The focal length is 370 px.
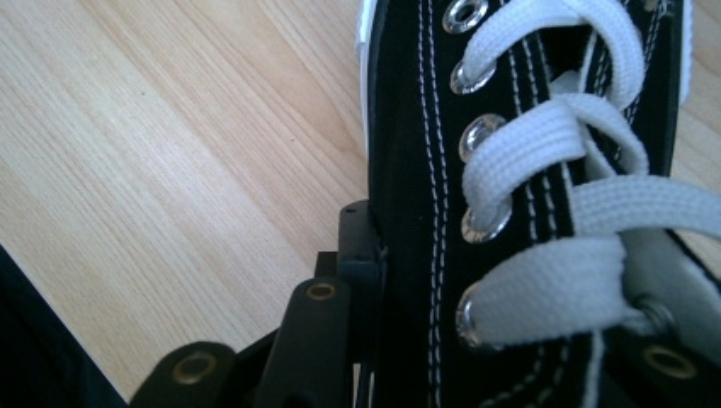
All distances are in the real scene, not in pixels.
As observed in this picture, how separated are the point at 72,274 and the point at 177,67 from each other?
0.087m

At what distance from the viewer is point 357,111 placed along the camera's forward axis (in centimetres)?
13.1

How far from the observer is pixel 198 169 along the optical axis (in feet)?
0.442

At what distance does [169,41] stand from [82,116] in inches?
1.72

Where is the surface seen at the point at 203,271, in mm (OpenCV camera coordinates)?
(-56, 24, 132)

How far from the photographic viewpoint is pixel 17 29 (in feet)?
0.471

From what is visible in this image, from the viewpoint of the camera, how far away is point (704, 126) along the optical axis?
0.123 metres

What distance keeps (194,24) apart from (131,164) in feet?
0.188

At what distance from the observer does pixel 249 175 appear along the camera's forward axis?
0.133 metres

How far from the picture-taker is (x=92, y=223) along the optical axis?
0.137 metres

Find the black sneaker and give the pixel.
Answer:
(510, 211)

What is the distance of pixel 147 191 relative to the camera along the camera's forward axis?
0.446 ft

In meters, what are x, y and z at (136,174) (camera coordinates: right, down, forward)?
(-0.083, -0.011, 0.136)

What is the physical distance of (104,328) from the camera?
0.134 meters
